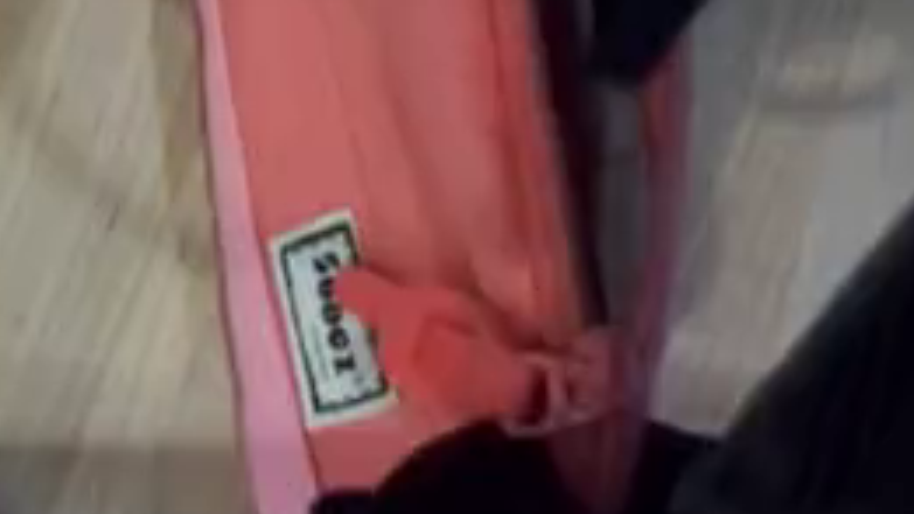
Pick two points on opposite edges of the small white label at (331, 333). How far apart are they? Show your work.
Real span ~ 3.3 cm
Edge pixels: (307, 226), (350, 417)
Apparent span = sqrt((350 - 307)**2 + (417 - 226)**2) = 196 px
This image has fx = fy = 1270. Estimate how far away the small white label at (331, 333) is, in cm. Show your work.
Depth = focal length * real span / apparent span = 1270 * 3.3 / 196 = 21.4 cm
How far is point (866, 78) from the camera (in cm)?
30.2
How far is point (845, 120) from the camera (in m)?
0.30
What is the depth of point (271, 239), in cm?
22.0
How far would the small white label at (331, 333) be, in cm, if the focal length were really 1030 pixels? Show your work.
Depth = focal length * real span / apparent span = 1030 * 3.3 / 196 = 17.3 cm
